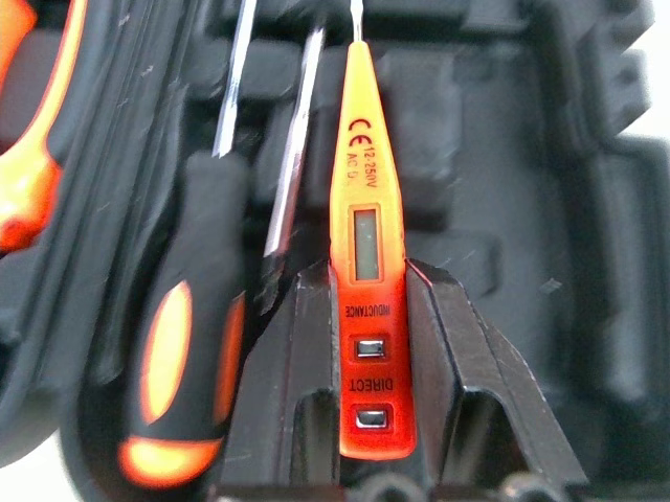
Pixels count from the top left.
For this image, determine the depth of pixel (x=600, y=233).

approx. 109mm

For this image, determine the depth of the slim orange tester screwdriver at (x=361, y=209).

approx. 95mm

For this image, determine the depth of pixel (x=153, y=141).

approx. 116mm

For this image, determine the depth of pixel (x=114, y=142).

approx. 113mm

